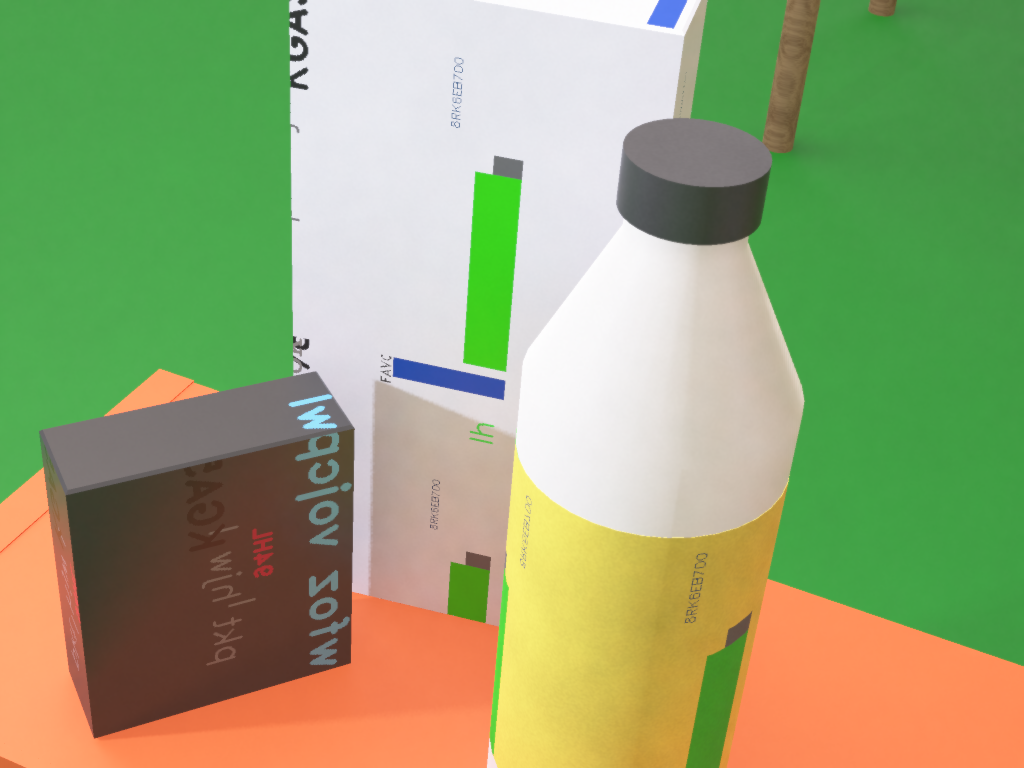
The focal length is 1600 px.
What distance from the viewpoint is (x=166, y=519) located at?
0.40 meters

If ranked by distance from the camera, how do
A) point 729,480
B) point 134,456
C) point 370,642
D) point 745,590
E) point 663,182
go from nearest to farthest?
point 663,182
point 729,480
point 745,590
point 134,456
point 370,642

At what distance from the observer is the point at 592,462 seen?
333 millimetres

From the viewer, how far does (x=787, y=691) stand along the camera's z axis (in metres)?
0.46

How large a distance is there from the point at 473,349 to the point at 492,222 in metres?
0.04

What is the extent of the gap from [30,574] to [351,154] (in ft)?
0.57

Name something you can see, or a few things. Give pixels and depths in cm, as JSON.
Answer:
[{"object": "box", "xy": [202, 547], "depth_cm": 40.6}]

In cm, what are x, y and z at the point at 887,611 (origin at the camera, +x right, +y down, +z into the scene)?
(22.3, 13.5, 95.3)

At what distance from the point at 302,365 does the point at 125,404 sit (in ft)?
0.44

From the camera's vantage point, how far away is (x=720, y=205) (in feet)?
1.02

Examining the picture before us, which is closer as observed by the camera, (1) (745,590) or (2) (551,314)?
(1) (745,590)

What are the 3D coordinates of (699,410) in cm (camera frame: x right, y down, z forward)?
(3.8, 0.5, 32.7)

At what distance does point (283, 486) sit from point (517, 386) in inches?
2.61

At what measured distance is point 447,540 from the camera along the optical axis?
45.8 centimetres

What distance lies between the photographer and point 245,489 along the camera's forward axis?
0.40 metres

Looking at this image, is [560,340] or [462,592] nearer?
[560,340]

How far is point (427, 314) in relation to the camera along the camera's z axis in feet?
1.37

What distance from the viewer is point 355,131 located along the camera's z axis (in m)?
0.39
